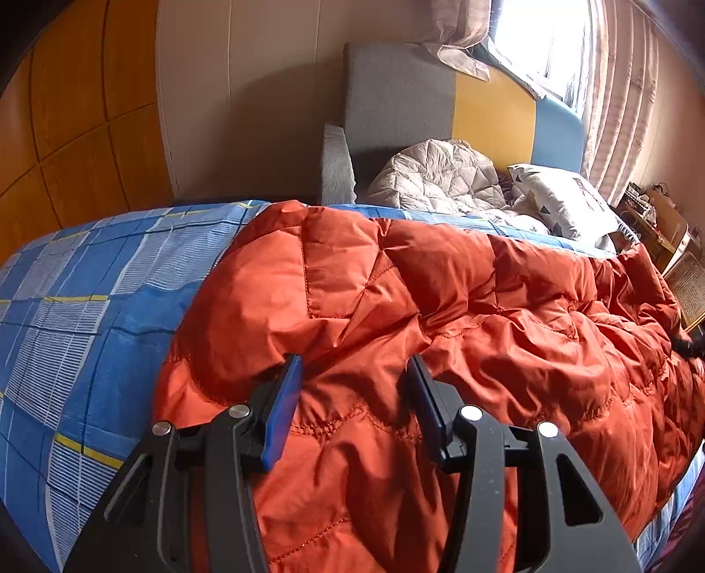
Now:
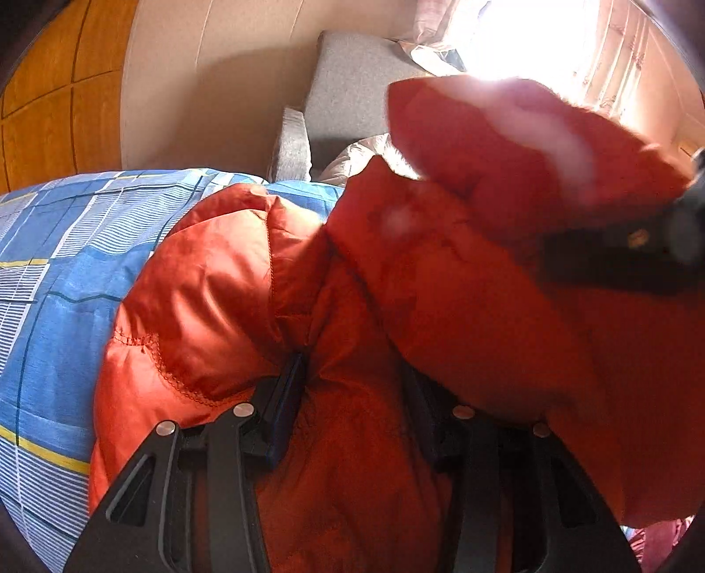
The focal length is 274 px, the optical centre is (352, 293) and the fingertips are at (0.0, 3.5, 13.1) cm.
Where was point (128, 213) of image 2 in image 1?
[179, 252]
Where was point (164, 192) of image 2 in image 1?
[212, 229]
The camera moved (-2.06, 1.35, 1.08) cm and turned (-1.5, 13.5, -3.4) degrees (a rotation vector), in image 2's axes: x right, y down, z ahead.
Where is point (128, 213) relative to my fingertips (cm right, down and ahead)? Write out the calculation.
Same point in image 1: (179, 252)
Lens distortion: too large to triangulate
Estimated depth ≈ 19.1 cm
Right of the camera ≈ -22.0 cm
Down from the camera ≈ -7.8 cm
From the fingertips = (right, down, depth) - fingertips = (-22.0, -7.8, 19.1) - (0.0, 3.5, 13.1) = (-22.0, -11.3, 6.0) cm
Between the fingers? no
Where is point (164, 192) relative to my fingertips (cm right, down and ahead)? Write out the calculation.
Same point in image 1: (212, 229)
Lens distortion: too large to triangulate
Estimated depth ≈ 22.5 cm
Right of the camera ≈ -20.1 cm
Down from the camera ≈ -10.8 cm
From the fingertips = (right, down, depth) - fingertips = (-20.1, -10.8, 22.5) - (0.0, 3.5, 13.1) = (-20.1, -14.3, 9.4) cm
Between the fingers? no
